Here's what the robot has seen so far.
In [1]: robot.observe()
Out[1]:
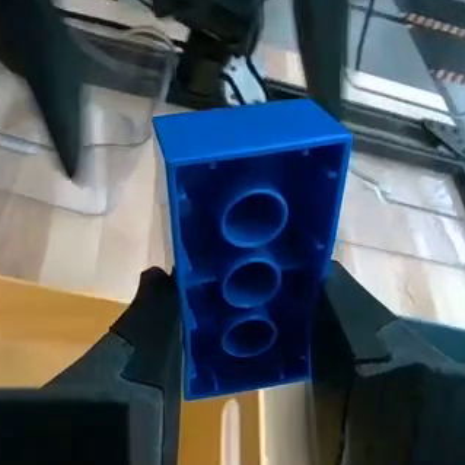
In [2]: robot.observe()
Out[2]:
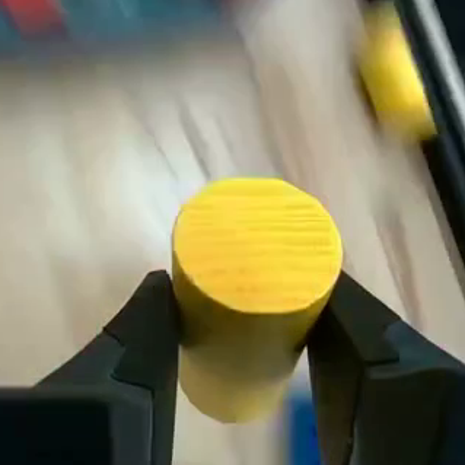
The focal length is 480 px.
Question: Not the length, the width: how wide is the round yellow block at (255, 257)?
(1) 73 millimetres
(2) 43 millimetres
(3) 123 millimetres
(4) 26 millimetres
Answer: (4)

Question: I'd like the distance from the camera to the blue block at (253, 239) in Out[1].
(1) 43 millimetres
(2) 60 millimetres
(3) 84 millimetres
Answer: (3)

